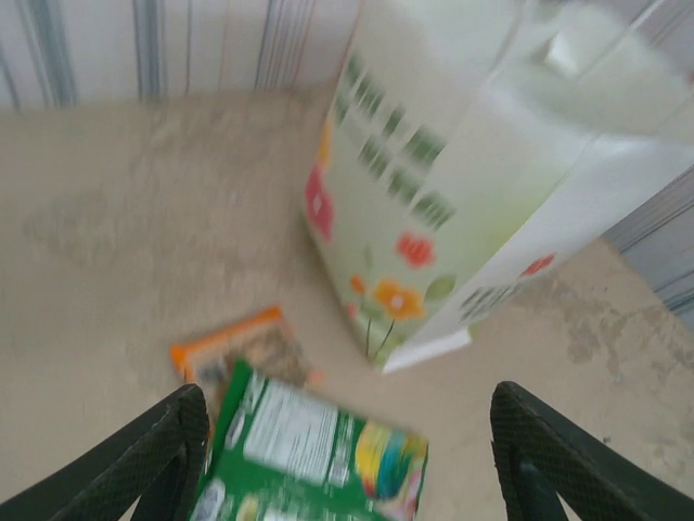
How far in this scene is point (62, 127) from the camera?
40.4 centimetres

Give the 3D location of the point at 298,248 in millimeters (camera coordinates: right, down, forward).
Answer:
(-43, -10, 419)

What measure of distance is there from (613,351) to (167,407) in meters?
0.539

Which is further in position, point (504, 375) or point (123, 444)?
point (504, 375)

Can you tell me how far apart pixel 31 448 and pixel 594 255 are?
0.635 m

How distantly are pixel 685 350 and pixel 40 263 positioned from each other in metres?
0.711

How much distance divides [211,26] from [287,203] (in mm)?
200

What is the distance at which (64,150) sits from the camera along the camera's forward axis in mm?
392

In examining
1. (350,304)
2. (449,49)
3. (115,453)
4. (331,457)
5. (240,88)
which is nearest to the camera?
(115,453)

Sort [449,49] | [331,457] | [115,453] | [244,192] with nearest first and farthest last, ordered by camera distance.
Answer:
[115,453]
[449,49]
[331,457]
[244,192]

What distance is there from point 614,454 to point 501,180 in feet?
0.551

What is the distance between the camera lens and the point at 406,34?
8.25 inches

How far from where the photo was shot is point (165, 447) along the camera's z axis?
0.257ft

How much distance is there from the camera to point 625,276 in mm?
571

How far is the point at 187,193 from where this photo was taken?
411 mm

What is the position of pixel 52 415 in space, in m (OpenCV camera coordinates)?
(-0.195, 0.105, 0.280)

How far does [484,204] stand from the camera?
226 millimetres

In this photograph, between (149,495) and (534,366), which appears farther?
(534,366)

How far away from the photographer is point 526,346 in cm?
44.7

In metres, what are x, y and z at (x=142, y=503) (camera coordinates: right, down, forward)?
(-0.038, 0.047, 0.080)

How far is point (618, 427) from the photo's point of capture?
431 millimetres

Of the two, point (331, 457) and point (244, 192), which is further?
point (244, 192)
